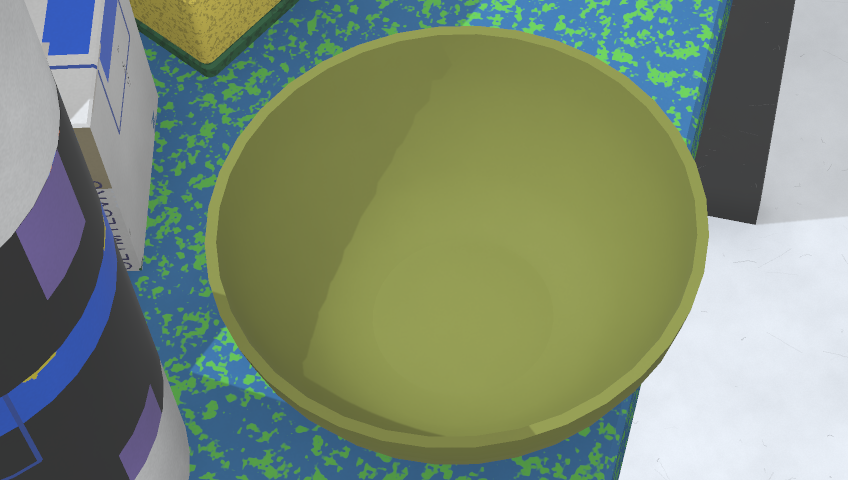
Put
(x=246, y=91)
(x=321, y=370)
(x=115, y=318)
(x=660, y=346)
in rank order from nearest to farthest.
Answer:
(x=115, y=318) → (x=660, y=346) → (x=321, y=370) → (x=246, y=91)

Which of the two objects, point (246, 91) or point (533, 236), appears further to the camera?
point (246, 91)

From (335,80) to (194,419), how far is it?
0.102 metres

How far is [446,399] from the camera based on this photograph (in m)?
0.494

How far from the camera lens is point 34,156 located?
0.348 metres

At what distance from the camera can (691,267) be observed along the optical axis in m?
0.458

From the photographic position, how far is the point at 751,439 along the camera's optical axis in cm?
118.6

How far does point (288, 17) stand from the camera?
1.893 feet

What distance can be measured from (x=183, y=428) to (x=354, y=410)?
0.048m

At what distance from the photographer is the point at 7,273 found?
1.162 feet

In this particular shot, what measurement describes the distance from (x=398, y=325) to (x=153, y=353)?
83 millimetres

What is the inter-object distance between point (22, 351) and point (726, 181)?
3.015 ft

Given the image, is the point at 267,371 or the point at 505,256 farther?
the point at 505,256

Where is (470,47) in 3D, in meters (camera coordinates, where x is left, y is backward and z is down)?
(-0.013, -0.505, -0.054)

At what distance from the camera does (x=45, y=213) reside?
1.177 ft

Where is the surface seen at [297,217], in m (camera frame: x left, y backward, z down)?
(0.036, -0.508, -0.006)

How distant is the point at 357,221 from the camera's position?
0.520 meters
